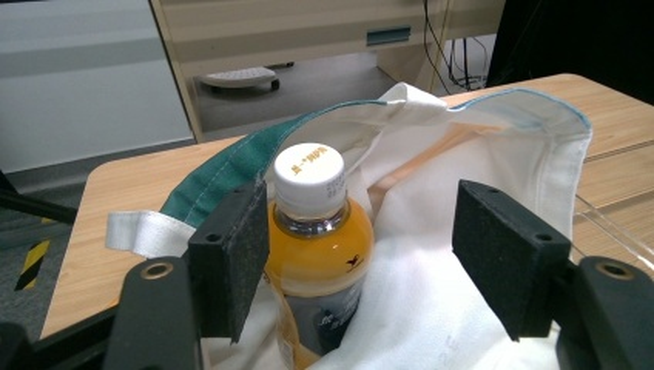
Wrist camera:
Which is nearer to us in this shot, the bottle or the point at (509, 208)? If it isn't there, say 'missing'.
Going with the point at (509, 208).
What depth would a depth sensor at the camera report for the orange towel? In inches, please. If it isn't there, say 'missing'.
missing
